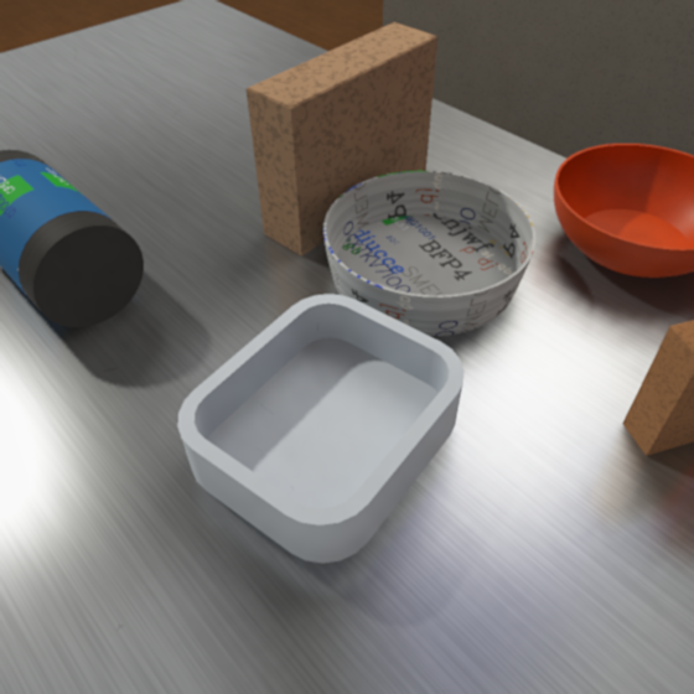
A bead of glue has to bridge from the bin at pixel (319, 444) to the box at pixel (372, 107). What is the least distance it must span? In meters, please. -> 0.062
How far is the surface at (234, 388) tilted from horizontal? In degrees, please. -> 90
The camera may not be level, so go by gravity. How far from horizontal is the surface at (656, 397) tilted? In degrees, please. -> 90
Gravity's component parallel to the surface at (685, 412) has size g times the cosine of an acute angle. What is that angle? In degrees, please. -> 0
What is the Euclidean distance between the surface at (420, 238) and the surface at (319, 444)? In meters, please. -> 0.146
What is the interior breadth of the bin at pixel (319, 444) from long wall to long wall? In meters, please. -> 0.070
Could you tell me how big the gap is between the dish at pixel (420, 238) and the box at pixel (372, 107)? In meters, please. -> 0.004
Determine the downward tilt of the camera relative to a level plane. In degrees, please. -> 46
